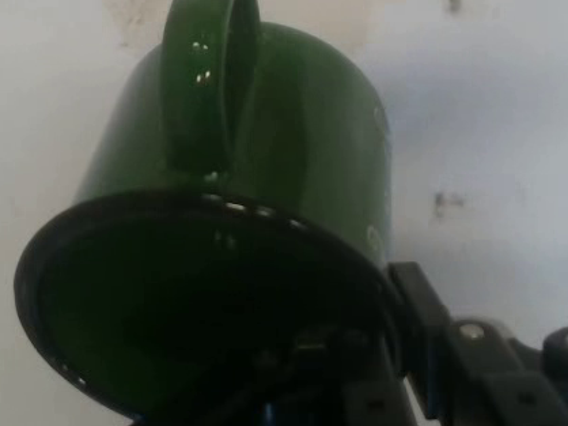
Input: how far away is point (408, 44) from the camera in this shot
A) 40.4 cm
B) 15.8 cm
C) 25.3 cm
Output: C
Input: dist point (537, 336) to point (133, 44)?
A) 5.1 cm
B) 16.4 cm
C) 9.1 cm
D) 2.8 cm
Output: B
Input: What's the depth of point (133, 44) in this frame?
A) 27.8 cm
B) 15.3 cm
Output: A
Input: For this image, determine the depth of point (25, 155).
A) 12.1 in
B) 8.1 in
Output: A
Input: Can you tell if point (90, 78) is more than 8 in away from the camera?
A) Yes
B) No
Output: A
